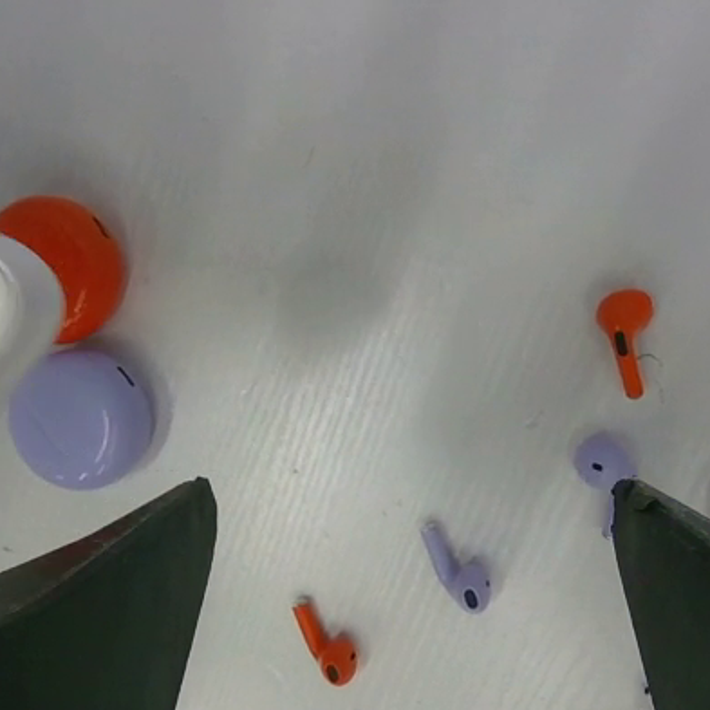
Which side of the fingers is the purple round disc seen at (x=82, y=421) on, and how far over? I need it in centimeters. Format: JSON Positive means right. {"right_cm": -11}
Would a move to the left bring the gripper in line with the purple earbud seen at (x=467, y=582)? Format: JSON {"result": false}
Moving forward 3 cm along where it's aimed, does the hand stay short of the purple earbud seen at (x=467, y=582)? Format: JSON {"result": false}
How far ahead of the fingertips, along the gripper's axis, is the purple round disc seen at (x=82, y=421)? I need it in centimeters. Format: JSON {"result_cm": 6}
